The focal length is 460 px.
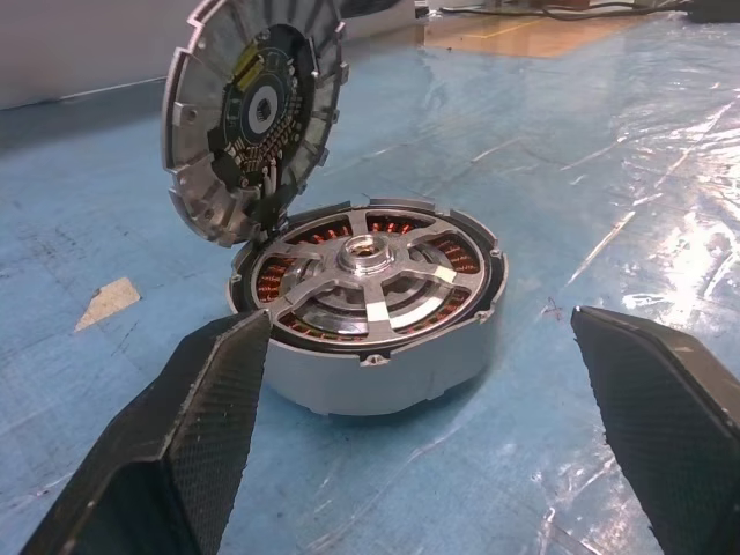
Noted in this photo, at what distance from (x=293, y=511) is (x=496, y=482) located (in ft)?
0.184

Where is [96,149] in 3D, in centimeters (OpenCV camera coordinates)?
(-23.3, -11.2, 38.1)

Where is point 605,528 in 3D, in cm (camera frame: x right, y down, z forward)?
(5.9, 6.3, 11.4)

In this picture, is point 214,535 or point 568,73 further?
point 568,73

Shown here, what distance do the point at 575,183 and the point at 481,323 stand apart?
0.186 meters

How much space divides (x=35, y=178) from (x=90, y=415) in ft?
0.881

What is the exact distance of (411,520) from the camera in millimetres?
118

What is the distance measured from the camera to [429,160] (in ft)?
1.043

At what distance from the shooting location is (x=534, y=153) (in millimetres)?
320

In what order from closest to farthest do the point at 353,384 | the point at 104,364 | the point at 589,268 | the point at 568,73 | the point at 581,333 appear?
the point at 581,333, the point at 353,384, the point at 104,364, the point at 589,268, the point at 568,73

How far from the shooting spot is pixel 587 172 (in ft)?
0.943

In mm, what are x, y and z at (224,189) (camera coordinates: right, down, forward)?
(-47, -30, 147)

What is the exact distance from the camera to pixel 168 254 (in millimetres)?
232

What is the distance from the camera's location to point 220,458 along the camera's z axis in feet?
0.244

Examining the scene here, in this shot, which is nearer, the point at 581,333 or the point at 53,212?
the point at 581,333

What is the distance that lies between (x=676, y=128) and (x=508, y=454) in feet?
1.072

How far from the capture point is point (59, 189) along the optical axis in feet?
1.027

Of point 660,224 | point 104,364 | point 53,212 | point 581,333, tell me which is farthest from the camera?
point 53,212

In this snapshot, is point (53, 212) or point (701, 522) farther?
point (53, 212)

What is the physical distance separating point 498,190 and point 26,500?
0.842 ft

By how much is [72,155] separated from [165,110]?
326 millimetres

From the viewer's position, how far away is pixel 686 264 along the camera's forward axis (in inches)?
8.00

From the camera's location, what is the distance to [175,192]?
0.420 feet
